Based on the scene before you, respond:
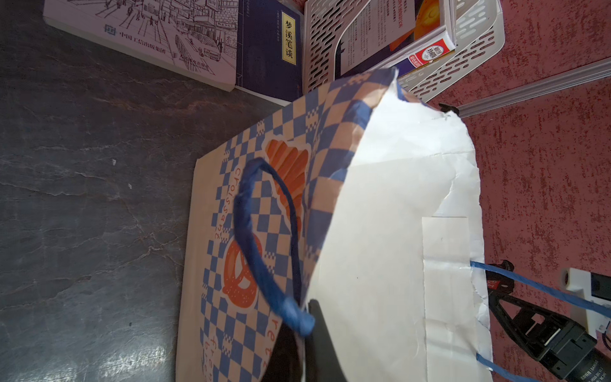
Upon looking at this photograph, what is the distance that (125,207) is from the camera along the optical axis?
24.3 cm

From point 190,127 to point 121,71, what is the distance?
88mm

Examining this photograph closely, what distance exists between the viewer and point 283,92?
0.391 m

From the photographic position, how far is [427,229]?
276 millimetres

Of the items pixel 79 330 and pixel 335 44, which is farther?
pixel 335 44

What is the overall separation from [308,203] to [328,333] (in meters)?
0.045

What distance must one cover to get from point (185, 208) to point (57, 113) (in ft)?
0.485

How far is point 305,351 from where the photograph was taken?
0.070 metres

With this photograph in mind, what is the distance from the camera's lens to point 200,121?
30.3cm

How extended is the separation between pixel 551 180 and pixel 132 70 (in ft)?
3.234

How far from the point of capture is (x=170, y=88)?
281 mm

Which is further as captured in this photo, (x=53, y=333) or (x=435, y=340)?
(x=435, y=340)

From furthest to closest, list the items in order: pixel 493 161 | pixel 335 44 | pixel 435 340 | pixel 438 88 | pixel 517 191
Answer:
1. pixel 493 161
2. pixel 517 191
3. pixel 438 88
4. pixel 335 44
5. pixel 435 340

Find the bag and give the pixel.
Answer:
(380, 231)

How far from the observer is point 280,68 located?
0.392 m

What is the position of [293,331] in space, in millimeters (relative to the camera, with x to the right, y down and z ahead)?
(-3, 45, 73)

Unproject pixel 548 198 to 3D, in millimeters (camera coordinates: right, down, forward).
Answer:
(700, 23, 611)

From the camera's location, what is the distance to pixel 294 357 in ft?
0.211
